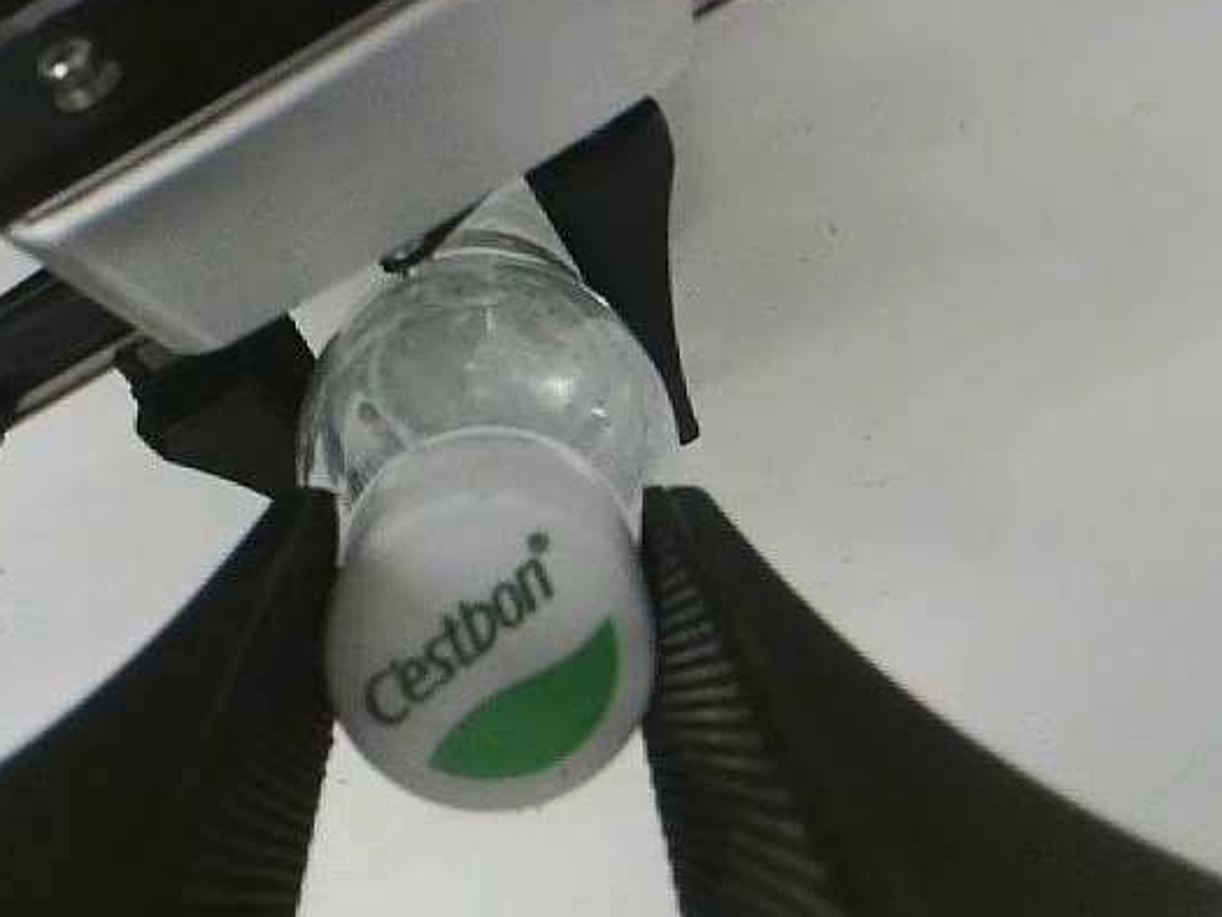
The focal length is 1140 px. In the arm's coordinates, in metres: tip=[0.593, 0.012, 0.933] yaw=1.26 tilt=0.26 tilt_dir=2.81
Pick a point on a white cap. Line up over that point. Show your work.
White cap: pixel (480, 662)
Spot straight below the gripper: (493, 575)
Error right in the image ≈ -0.002 m
Error up in the image ≈ 0.002 m
Image right, in the arm's axes = (cos(yaw), sin(yaw)) = (cos(1.26), sin(1.26)) = (0.306, 0.952)
Image up, in the arm's axes = (-sin(yaw), cos(yaw)) = (-0.952, 0.306)
Move = error right · image right + error up · image up = -0.002 · (0.306, 0.952) + 0.002 · (-0.952, 0.306) = (-0.003, -0.001) m
Goal = tip + move = (0.593, 0.012) + (-0.003, -0.001) = (0.590, 0.011) m
Length of the move = √((-0.003)² + (-0.001)²) = 0.003 m
Lined up already (within 0.02 m)? 0.003 < 0.02, so yes
